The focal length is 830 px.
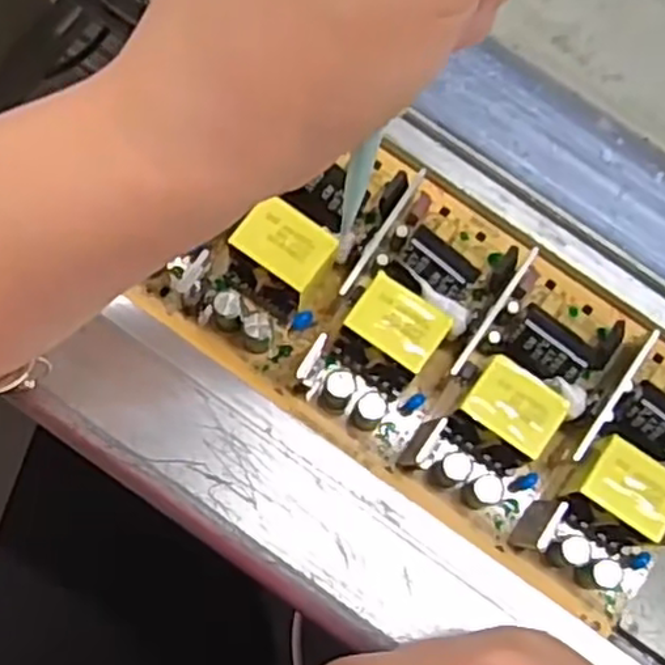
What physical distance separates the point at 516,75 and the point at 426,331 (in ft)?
0.333

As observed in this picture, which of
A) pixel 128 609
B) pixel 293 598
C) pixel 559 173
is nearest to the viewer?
pixel 293 598

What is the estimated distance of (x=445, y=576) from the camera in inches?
9.77

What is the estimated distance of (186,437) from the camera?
254 millimetres

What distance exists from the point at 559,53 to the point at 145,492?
20.5 centimetres

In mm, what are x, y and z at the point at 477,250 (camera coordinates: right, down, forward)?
(49, -27, 291)

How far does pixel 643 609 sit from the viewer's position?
0.367 m

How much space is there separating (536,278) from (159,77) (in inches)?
6.34

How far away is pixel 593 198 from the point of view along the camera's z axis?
287 mm

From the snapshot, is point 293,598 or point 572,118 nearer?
point 293,598

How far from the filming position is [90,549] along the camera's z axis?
42.2cm

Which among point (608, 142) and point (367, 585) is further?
point (608, 142)

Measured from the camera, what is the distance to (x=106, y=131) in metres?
0.171

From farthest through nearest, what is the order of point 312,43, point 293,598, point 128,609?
point 128,609, point 293,598, point 312,43

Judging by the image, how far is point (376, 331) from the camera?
257 millimetres

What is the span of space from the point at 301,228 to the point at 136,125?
0.330ft

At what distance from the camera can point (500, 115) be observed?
293 millimetres

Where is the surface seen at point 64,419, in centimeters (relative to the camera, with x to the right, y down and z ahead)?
(-8.4, 2.7, 25.3)

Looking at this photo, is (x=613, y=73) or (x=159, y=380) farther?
(x=613, y=73)

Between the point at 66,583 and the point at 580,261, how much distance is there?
0.307 m

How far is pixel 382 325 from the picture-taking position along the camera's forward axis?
0.846ft

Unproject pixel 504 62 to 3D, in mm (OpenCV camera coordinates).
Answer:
(58, -91, 298)
